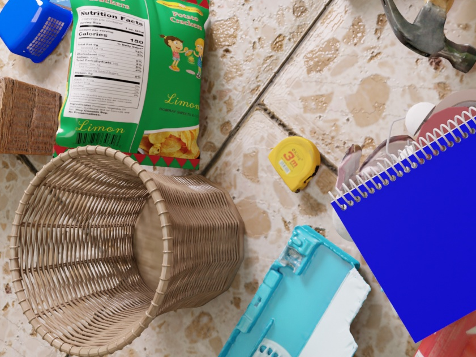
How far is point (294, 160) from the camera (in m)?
0.65
